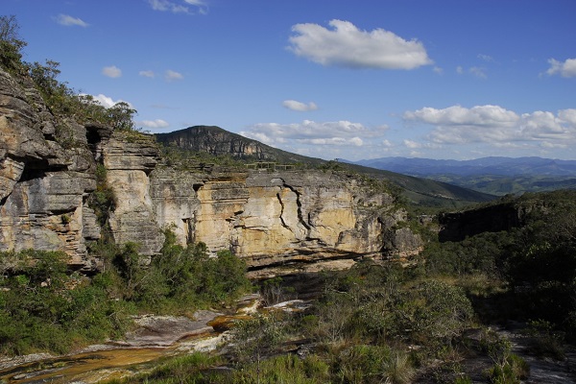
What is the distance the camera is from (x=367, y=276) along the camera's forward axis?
1395 inches

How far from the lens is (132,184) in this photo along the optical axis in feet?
88.7

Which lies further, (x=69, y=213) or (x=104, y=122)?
(x=104, y=122)

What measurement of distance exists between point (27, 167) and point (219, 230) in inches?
673

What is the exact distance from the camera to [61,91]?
24875 millimetres

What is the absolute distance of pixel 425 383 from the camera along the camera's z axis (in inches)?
396

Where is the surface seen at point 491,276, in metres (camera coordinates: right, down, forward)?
(10.98, 4.54, 23.58)

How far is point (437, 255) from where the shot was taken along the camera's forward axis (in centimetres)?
4109

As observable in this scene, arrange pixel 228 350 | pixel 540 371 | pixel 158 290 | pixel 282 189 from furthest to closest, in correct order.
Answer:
1. pixel 282 189
2. pixel 158 290
3. pixel 228 350
4. pixel 540 371

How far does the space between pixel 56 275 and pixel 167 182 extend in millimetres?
12388

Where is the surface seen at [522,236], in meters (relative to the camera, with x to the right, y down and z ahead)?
(18.80, 3.57, 34.91)

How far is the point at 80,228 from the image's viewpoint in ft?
68.9

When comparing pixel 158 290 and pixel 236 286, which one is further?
pixel 236 286

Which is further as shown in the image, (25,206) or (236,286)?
(236,286)

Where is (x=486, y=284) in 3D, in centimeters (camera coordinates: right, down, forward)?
(913, 427, 2008)

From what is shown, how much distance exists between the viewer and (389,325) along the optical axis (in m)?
13.7

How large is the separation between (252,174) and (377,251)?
1539cm

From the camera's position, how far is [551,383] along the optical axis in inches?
368

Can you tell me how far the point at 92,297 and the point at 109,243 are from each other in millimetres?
5970

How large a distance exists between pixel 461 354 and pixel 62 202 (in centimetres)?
1758

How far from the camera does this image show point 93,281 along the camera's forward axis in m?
21.9

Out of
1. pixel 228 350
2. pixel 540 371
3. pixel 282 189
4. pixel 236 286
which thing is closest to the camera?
pixel 540 371

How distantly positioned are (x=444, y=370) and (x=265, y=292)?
24148 millimetres
